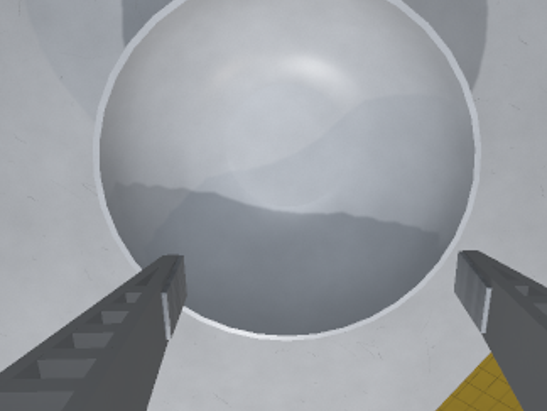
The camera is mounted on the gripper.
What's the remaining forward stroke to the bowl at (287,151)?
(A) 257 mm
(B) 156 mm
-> (B) 156 mm
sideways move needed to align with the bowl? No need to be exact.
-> left: 9 mm
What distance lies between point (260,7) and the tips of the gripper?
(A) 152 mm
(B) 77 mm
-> (A) 152 mm
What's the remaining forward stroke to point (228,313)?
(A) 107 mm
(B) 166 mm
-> (A) 107 mm
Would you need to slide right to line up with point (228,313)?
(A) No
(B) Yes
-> (A) No
